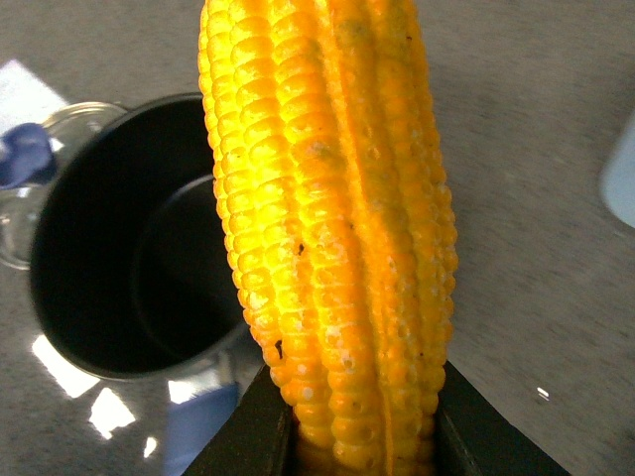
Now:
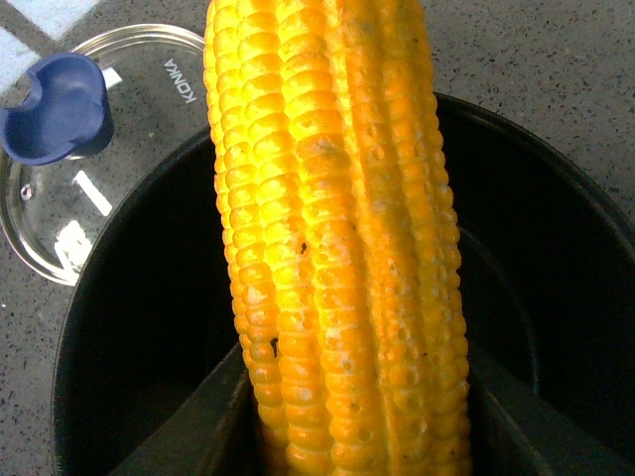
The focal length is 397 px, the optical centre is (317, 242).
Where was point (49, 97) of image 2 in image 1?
[16, 152]
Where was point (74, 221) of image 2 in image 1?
hidden
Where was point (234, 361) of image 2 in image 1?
on the gripper
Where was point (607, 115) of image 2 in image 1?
hidden
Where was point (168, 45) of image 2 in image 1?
[91, 118]
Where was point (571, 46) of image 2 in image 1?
hidden
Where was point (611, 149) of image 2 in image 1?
hidden
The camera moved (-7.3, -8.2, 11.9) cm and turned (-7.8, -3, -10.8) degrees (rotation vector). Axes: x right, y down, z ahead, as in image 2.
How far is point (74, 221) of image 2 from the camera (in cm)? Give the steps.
Same point in image 1: hidden, so can't triangulate
Depth by eye: about 21.7 cm
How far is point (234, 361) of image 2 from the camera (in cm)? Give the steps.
Same point in image 1: it moves with the camera, so can't triangulate
Depth by eye: about 7.7 cm
